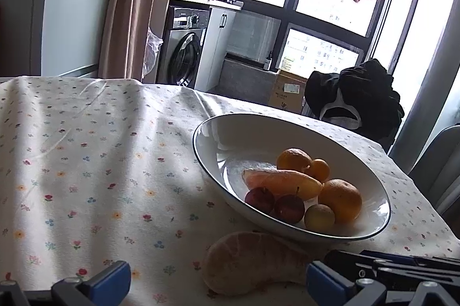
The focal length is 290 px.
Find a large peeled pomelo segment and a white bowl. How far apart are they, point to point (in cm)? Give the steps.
Large peeled pomelo segment: at (283, 183), depth ≈ 24.4 cm
White bowl: at (228, 143), depth ≈ 30.8 cm
Offset in the image plane ≈ 6.2 cm
Depth offset = 30.8 - 24.4 = 6.4 cm
Total distance = √(offset in the image plane² + depth offset²) = √(6.2² + 6.4²) = 8.9 cm
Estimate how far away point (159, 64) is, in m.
1.522
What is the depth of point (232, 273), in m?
0.184
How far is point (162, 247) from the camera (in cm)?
20.4
